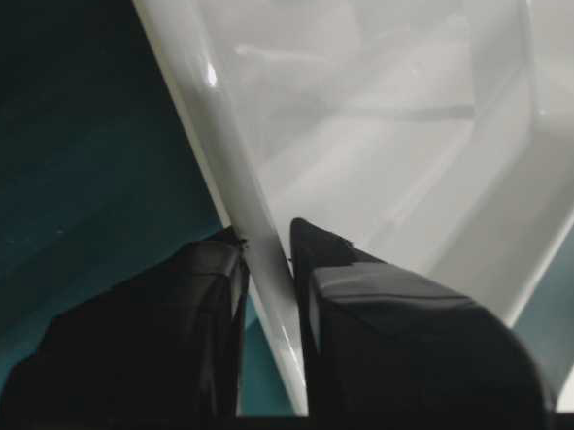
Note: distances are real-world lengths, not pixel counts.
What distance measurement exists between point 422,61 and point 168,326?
212 millimetres

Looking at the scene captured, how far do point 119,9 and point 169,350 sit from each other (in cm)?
11.6

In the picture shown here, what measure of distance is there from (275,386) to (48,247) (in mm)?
113

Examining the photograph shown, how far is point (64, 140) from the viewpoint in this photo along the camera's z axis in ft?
0.534

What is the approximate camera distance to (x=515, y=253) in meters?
0.299

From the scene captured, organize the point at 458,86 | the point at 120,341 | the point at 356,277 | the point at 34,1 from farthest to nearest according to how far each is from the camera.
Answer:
the point at 458,86 → the point at 34,1 → the point at 356,277 → the point at 120,341

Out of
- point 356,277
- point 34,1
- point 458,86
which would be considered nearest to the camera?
point 356,277

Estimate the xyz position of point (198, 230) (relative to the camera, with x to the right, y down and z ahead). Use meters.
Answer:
(-0.029, 0.005, 0.201)

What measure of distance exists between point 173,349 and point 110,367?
0.40 inches

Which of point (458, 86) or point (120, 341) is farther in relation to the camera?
point (458, 86)

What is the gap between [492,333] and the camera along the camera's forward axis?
3.29 inches

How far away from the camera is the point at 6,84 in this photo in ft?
0.489

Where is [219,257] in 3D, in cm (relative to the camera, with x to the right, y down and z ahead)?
(-1.4, 0.9, 12.5)

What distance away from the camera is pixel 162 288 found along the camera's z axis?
104 millimetres

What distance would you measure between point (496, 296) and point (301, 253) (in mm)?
173

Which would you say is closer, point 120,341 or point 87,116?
point 120,341

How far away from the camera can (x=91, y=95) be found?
0.167 meters

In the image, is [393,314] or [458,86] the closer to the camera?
[393,314]

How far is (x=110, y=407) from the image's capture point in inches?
2.85

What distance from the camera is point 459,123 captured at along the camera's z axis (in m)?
0.306

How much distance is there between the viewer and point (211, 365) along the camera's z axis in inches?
3.55

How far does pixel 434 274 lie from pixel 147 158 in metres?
0.169

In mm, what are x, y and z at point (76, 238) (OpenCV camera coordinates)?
(-58, 6, 169)
